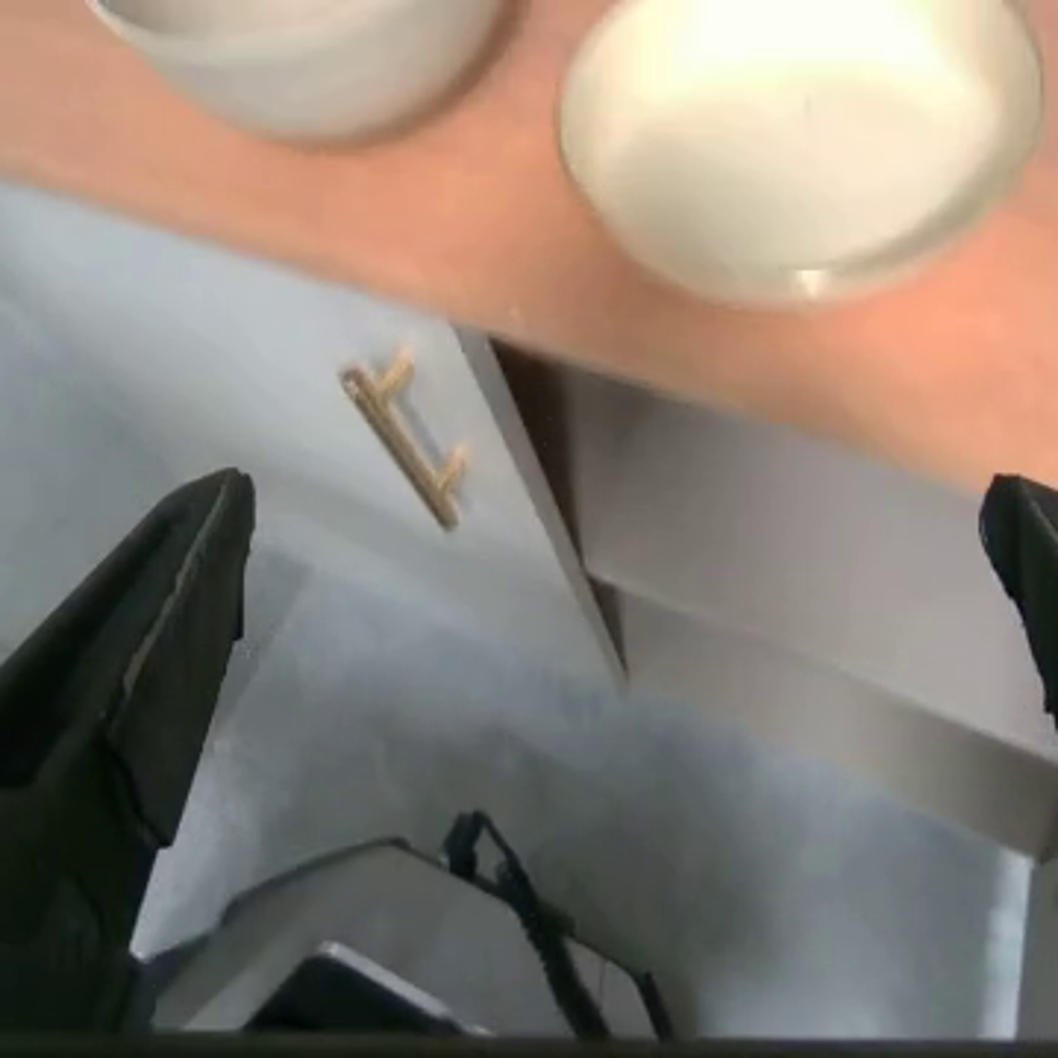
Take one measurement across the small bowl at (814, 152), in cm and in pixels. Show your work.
Physical span: about 14.5 cm
Edges: (562, 152), (1030, 152)
Span in the image = 1030 - 562 = 468 px
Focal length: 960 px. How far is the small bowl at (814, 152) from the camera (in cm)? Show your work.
Distance = focal length * physical span / span in the image = 960 * 14.5 / 468 = 29.7 cm
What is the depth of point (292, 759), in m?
1.103
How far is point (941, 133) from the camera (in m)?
0.316
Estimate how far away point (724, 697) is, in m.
0.898
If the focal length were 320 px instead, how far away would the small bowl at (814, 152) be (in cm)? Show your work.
Distance = focal length * physical span / span in the image = 320 * 14.5 / 468 = 9.9 cm
